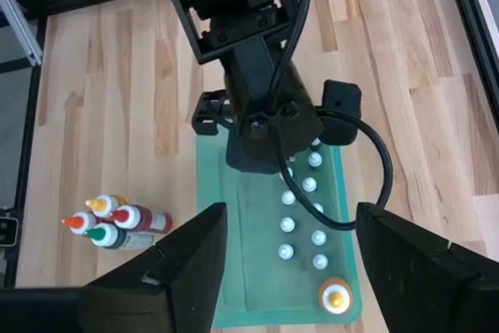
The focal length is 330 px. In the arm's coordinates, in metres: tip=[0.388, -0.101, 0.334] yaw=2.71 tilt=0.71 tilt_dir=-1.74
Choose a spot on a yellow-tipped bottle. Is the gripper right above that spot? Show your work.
Yellow-tipped bottle: at (105, 203)
Spot straight below the gripper: (332, 258)
Offset right in the image ≈ -0.266 m
Offset up in the image ≈ 0.061 m
Image right, in the arm's axes = (cos(yaw), sin(yaw)) = (cos(2.71), sin(2.71)) = (-0.908, 0.418)
Image up, in the arm's axes = (-sin(yaw), cos(yaw)) = (-0.418, -0.908)
Move = offset right * image right + offset up * image up = -0.266 * (-0.908, 0.418) + 0.061 * (-0.418, -0.908) = (0.216, -0.167) m
Target = tip + move = (0.388, -0.101) + (0.216, -0.167) = (0.604, -0.268) m
Length of the move = sqrt(0.216^2 + (-0.167)^2) = 0.273 m
Lined up (within 0.02 m)? 0.273 >= 0.02, so no
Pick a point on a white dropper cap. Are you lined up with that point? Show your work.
White dropper cap: at (288, 225)
Spot straight below the gripper: (332, 258)
Offset right in the image ≈ -0.051 m
Offset up in the image ≈ 0.038 m
Image right, in the arm's axes = (cos(yaw), sin(yaw)) = (cos(2.71), sin(2.71)) = (-0.908, 0.418)
Image up, in the arm's axes = (-sin(yaw), cos(yaw)) = (-0.418, -0.908)
Move = offset right * image right + offset up * image up = -0.051 * (-0.908, 0.418) + 0.038 * (-0.418, -0.908) = (0.030, -0.056) m
Target = tip + move = (0.388, -0.101) + (0.030, -0.056) = (0.418, -0.157) m
Length of the move = sqrt(0.030^2 + (-0.056)^2) = 0.064 m
Lined up (within 0.02 m)? 0.064 >= 0.02, so no
